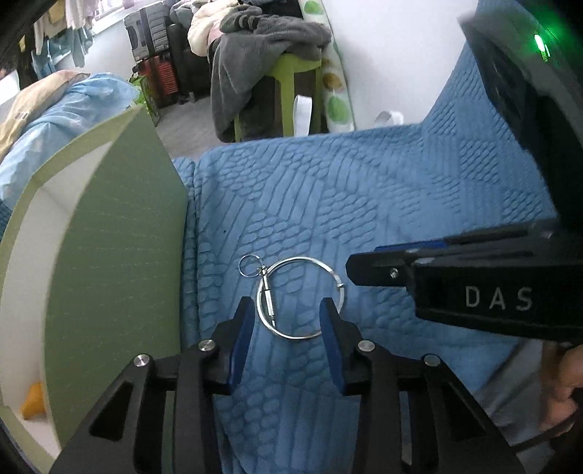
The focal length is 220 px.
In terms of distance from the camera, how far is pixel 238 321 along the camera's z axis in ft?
0.32

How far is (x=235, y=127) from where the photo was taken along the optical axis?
0.74m

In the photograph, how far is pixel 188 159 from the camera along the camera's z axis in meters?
0.25

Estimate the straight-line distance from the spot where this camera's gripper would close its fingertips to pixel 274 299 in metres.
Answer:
0.04

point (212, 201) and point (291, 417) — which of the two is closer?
point (291, 417)

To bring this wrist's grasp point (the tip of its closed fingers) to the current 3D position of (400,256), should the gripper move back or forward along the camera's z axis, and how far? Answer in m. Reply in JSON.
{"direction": "back", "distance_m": 0.036}

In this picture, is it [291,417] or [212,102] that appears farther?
[212,102]

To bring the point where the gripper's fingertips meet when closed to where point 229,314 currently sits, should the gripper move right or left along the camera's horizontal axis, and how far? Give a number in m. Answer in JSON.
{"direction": "left", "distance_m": 0.042}

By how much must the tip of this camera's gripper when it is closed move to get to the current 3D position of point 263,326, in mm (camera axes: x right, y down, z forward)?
(-17, 24, 23)

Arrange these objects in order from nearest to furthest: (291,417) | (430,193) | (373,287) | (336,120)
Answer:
(291,417)
(373,287)
(430,193)
(336,120)

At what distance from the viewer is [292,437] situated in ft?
0.37

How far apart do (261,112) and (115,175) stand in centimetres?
81.2

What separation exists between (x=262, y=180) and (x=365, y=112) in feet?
1.99

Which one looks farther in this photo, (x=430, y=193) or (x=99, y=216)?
(x=430, y=193)

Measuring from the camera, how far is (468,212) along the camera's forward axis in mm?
216

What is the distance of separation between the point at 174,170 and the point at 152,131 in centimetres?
4.6

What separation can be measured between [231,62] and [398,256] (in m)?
0.69

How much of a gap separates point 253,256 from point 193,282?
0.174 feet

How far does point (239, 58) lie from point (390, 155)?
1.695 feet

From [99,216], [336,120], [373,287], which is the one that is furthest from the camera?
[336,120]

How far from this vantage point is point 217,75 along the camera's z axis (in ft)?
1.89

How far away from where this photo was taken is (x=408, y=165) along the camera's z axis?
258 mm

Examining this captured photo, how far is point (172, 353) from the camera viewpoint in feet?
0.41

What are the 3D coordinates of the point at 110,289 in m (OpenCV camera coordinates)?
(-0.088, 0.023, 0.085)

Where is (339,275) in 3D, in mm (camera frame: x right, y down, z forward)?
(42, 25, 176)

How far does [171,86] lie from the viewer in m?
1.10

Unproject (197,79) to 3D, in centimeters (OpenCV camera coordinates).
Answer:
(-57.6, -106.6, 107.8)
